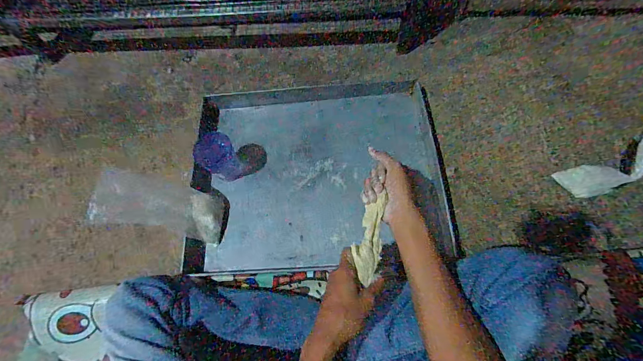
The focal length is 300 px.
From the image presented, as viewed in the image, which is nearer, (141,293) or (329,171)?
(141,293)

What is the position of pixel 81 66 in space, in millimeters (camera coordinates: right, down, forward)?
(-387, -184, 483)

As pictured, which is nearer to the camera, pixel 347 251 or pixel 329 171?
pixel 347 251

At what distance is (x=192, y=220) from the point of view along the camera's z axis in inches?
23.61

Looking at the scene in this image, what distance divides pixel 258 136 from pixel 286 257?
283 millimetres

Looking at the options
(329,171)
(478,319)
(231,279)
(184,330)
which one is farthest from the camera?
(329,171)

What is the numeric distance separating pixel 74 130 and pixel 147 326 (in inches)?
12.74

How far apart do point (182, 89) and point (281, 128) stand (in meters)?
0.22

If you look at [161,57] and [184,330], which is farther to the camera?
[161,57]

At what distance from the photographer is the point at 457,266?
1.469 feet

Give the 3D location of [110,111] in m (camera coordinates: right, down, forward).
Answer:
(-0.369, -0.120, 0.525)

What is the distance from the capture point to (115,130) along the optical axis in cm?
52.9

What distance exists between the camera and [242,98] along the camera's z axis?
686mm

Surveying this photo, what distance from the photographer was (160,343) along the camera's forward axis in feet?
1.40

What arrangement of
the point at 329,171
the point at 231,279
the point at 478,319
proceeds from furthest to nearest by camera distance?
1. the point at 329,171
2. the point at 231,279
3. the point at 478,319

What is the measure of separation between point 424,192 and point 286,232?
30.2cm

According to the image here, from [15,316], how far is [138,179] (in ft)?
1.15

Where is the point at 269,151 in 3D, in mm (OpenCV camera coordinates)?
(-120, -67, 695)

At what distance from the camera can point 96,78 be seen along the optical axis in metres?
0.50

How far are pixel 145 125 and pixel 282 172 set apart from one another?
0.28 m

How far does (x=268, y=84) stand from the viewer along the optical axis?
2.266ft

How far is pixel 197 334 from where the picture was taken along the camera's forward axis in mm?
454

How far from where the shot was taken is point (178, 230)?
58.2cm
